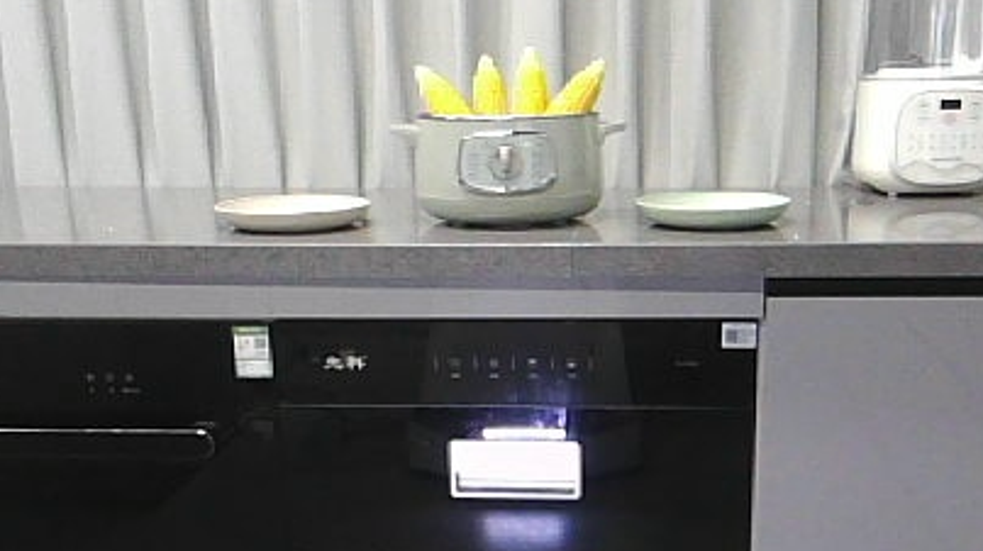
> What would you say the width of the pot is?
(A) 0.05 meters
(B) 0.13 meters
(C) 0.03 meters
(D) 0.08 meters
(B)
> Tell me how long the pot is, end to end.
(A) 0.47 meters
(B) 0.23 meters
(B)
